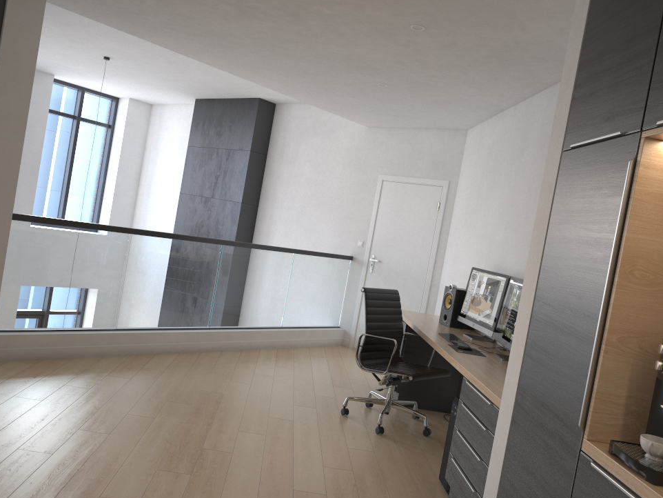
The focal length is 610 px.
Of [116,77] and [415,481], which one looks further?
[116,77]

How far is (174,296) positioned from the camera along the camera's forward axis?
5.70m

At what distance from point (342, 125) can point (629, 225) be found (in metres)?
6.06

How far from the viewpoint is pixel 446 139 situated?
6810 mm

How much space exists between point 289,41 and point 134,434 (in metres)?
2.90

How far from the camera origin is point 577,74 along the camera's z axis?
2631 millimetres

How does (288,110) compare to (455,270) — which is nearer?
(455,270)

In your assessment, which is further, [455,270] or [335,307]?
[335,307]

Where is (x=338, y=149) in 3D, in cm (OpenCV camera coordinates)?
(8, -128, 785)

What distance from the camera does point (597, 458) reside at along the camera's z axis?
77.8 inches

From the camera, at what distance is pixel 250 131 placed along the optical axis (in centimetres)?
852

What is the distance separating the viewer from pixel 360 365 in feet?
15.1

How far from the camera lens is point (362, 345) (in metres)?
4.64

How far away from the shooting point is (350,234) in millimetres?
7588

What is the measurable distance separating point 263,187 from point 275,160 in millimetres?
431

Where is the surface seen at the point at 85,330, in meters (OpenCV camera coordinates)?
(-2.05, 0.67, 5.08)

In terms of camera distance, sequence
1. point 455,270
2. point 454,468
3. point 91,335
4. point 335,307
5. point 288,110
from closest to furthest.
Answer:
point 454,468
point 91,335
point 455,270
point 335,307
point 288,110

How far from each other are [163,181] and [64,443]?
297 inches

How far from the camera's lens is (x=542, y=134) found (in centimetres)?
451

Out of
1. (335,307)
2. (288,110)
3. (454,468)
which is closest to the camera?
(454,468)

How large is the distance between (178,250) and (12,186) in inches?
62.9

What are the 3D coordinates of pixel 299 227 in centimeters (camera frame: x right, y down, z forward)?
(-43, -29, 818)

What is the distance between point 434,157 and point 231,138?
10.7 feet
